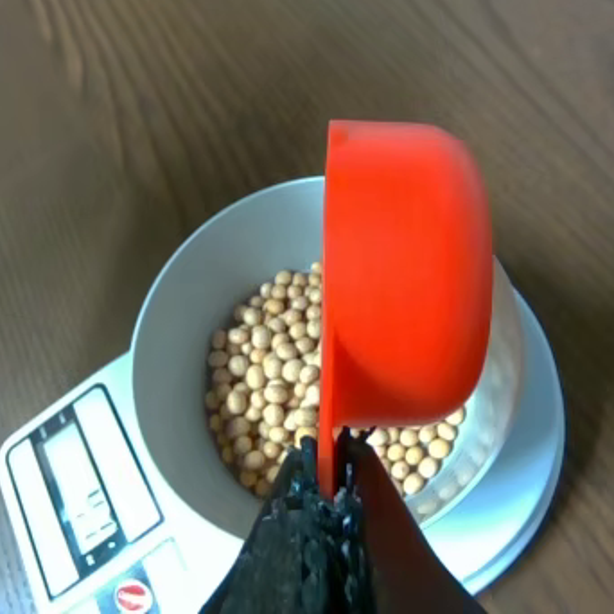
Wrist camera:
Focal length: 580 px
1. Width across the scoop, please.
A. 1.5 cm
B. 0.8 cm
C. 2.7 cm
C.
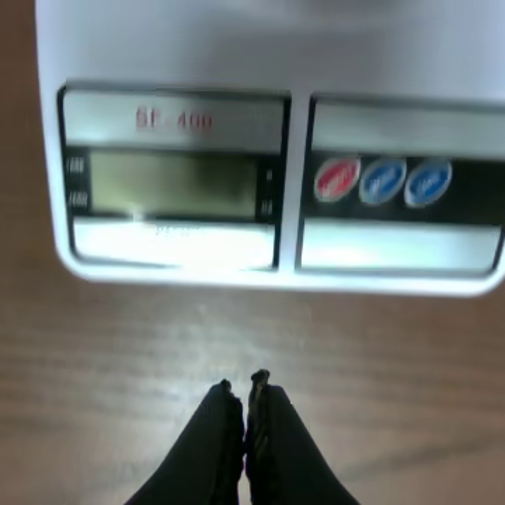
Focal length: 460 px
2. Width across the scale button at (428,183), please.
1.4 cm
